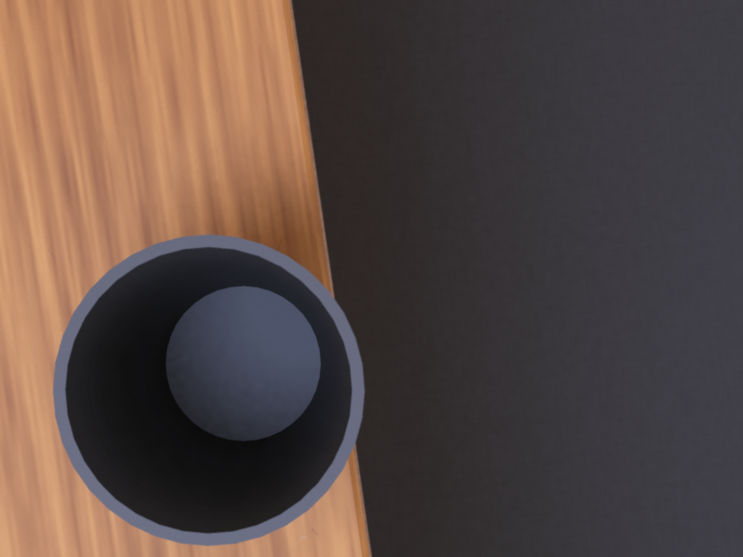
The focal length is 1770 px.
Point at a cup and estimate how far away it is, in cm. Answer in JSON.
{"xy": [208, 390], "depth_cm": 53.0}
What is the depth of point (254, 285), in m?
0.523
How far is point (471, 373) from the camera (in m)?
1.241
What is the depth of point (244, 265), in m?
0.462
